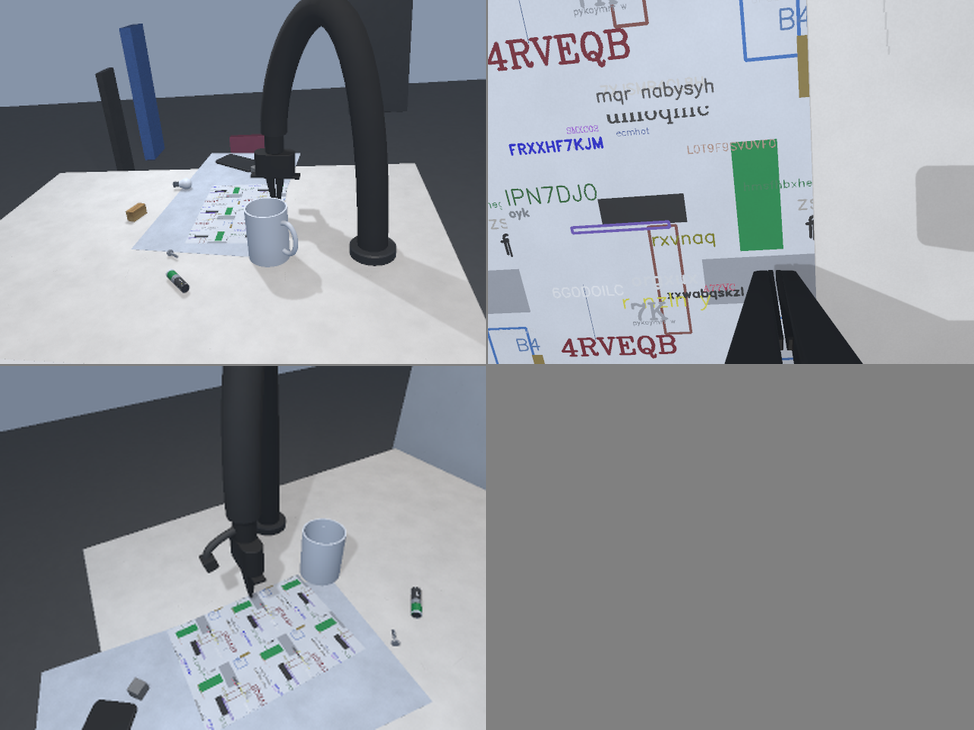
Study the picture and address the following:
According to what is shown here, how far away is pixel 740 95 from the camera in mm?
127

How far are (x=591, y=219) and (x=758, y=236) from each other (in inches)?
2.46

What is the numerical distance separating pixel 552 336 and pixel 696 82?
0.121 meters

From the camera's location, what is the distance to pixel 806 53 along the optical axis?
0.401 feet

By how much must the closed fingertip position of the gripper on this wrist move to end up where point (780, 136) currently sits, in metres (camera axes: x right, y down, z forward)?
(0.002, -0.046, 0.003)

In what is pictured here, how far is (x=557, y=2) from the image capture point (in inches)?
4.83

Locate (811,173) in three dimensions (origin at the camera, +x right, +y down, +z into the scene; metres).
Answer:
(0.028, -0.003, 0.133)

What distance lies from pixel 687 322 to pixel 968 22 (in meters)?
0.143

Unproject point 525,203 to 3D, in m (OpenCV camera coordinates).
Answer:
(-0.077, 0.008, 0.144)

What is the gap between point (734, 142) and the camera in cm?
13.2

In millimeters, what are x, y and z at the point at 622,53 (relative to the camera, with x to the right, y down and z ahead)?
(-35, -42, 126)

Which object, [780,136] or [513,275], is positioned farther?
[513,275]

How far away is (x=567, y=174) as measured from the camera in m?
0.139

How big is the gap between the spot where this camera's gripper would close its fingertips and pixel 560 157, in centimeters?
8.6

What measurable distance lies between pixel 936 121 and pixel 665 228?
0.101 m

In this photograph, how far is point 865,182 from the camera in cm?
13.4

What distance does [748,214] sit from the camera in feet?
0.457

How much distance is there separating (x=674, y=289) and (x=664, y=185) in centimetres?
4.2

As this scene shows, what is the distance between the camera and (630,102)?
5.13 inches

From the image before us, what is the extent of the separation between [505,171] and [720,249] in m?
0.084

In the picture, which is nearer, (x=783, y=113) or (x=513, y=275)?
(x=783, y=113)

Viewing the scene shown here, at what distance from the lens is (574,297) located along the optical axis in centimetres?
15.4
